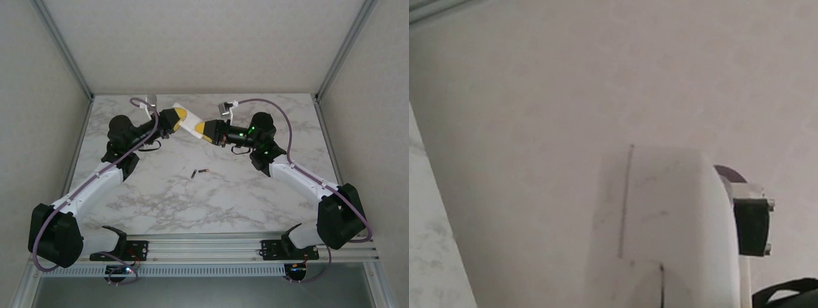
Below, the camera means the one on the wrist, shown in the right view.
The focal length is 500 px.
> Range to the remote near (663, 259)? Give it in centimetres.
5.7 centimetres
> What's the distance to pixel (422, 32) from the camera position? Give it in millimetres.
851 millimetres
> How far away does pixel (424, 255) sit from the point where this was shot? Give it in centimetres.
66.2 centimetres
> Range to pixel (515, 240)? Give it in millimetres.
793 millimetres
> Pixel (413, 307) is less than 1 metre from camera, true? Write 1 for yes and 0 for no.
1
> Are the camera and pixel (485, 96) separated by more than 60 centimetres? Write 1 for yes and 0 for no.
1
